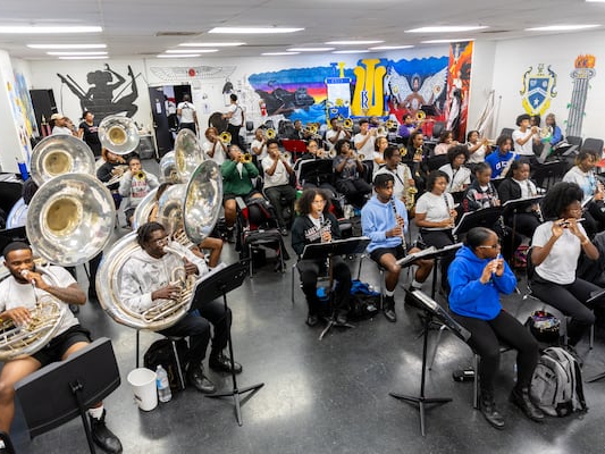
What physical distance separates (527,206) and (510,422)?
2.93 metres

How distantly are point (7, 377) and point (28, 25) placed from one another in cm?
415

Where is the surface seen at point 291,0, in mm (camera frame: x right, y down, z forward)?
(-106, -2135, 4076)

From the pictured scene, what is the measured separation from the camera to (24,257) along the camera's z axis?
304 centimetres

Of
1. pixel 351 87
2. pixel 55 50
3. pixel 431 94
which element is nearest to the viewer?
pixel 55 50

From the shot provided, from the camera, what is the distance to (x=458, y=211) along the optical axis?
5.90 meters

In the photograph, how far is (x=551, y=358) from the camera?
130 inches

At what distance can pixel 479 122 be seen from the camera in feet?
39.8

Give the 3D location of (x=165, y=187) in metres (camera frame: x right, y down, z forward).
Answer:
(-1.50, -0.43, 4.74)

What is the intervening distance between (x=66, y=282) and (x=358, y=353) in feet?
8.46

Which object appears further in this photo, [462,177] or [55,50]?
[55,50]

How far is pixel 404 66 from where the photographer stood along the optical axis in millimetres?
15549

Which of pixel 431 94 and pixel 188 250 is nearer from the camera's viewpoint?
pixel 188 250

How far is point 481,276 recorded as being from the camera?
3145 millimetres

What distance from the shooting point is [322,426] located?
326 centimetres

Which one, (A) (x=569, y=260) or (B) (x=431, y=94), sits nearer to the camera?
(A) (x=569, y=260)

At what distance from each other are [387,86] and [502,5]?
40.3 ft

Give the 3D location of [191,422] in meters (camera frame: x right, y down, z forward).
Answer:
(-0.86, 1.51, 3.34)

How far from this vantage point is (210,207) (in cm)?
423

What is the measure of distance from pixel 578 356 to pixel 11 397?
15.0 feet

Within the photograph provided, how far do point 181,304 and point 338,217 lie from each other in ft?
12.7

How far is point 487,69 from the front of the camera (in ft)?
39.2

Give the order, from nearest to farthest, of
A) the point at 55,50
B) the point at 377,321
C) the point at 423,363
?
the point at 423,363 → the point at 377,321 → the point at 55,50
